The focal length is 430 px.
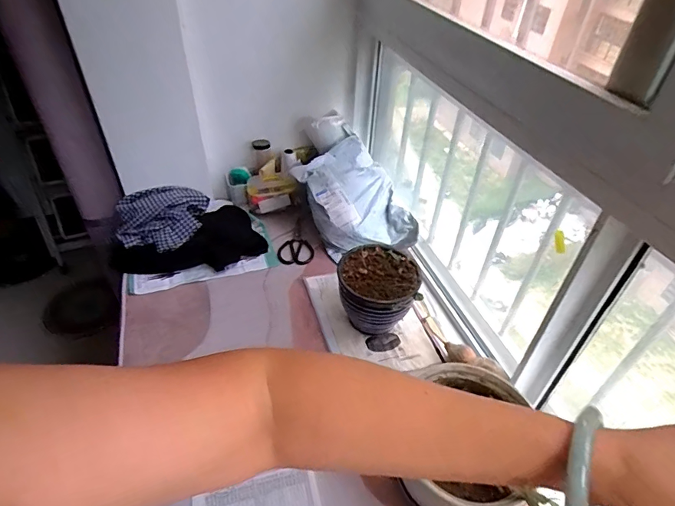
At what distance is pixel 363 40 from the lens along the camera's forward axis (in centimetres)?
117.0

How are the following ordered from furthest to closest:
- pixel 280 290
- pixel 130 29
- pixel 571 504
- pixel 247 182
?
1. pixel 247 182
2. pixel 280 290
3. pixel 130 29
4. pixel 571 504

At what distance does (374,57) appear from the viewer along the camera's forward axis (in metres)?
1.212

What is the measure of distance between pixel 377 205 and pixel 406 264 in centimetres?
28.3

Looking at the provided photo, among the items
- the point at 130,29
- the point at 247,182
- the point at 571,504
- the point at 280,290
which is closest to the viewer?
the point at 571,504

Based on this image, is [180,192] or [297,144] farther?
[297,144]

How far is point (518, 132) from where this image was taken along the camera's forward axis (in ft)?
4.381

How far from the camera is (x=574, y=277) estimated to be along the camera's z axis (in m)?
0.600

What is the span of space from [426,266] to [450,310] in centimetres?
13.5

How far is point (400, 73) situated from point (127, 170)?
0.843 m

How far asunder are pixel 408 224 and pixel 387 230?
59 mm

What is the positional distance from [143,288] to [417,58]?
995 mm

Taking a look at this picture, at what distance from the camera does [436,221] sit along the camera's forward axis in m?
1.216

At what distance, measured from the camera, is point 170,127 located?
3.599ft

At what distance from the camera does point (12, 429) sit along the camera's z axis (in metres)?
0.190

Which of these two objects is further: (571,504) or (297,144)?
(297,144)

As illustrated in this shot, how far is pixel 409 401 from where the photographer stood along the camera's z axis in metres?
0.283

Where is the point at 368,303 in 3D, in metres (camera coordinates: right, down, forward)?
(0.065, 0.106, 0.897)

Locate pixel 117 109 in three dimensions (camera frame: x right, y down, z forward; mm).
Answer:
(-503, -329, 976)

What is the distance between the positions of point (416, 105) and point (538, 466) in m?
1.104

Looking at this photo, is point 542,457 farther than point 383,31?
No

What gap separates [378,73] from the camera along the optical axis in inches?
49.16

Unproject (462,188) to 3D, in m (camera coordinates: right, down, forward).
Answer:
(0.332, -0.171, 1.128)
